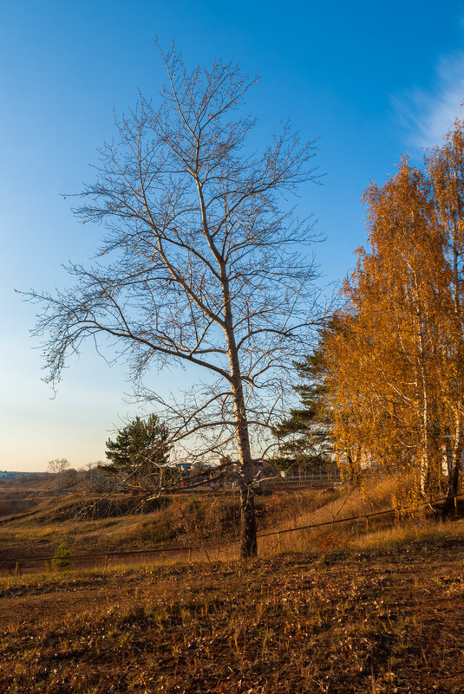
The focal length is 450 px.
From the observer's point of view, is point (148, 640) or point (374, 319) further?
point (374, 319)

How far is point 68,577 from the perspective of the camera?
31.8 ft

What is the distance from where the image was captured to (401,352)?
14859mm

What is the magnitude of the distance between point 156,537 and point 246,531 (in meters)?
22.6

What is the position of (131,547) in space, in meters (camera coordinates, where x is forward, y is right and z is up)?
(27.52, -6.19, -12.33)

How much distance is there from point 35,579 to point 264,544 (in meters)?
6.49

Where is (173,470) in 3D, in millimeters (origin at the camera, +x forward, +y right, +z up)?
(8742, -1153, -2425)

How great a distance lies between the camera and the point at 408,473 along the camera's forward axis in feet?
46.2

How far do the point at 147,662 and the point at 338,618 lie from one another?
6.72 feet

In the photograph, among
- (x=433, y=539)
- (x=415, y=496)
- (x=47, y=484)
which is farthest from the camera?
(x=415, y=496)

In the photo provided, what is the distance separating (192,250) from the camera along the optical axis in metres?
9.94

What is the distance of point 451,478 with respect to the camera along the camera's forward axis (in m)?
15.5

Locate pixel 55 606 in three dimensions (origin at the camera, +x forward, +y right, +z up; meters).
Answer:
(6.61, -2.61, -3.84)

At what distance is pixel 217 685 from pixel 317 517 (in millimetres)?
16833

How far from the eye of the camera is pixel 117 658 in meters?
4.38

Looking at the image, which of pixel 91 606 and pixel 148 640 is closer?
pixel 148 640

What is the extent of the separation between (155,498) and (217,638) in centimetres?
425

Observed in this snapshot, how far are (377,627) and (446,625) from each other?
2.28ft

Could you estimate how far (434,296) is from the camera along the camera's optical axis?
584 inches

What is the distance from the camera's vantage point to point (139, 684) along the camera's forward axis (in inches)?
151

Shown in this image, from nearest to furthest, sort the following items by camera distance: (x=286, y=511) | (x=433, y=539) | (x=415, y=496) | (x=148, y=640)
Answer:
(x=148, y=640)
(x=433, y=539)
(x=415, y=496)
(x=286, y=511)

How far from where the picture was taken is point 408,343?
1498 cm
